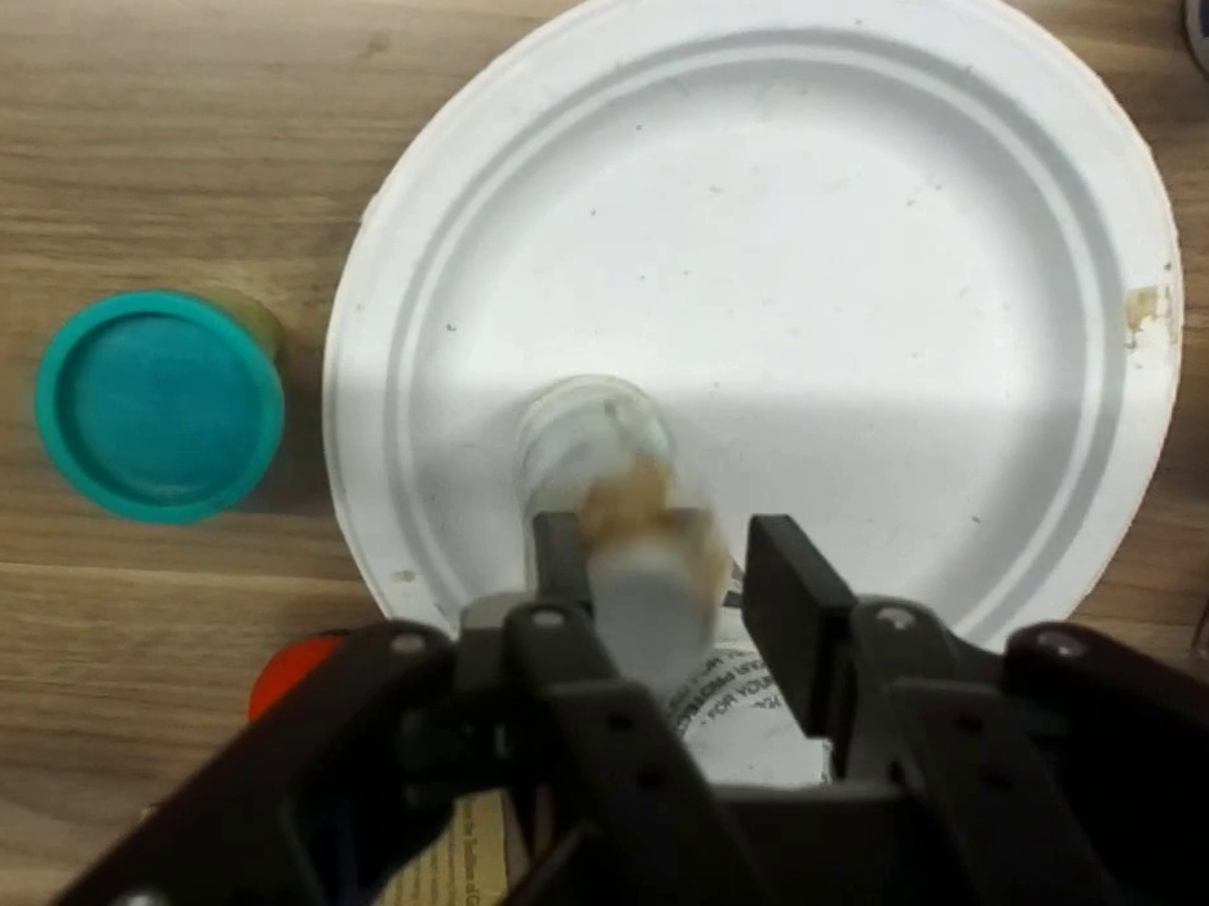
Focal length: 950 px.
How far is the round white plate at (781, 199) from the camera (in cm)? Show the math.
True size ≈ 20.9 cm
Opposite edges: (339, 291), (1179, 315)
Apparent size = √((1179 − 339)² + (315 − 291)²) = 840 px
Distance = focal length × true size ÷ apparent size = 950 × 20.9 ÷ 840 = 23.6 cm
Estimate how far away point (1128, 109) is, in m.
0.242
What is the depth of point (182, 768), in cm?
28.9
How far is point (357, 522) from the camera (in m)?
0.247
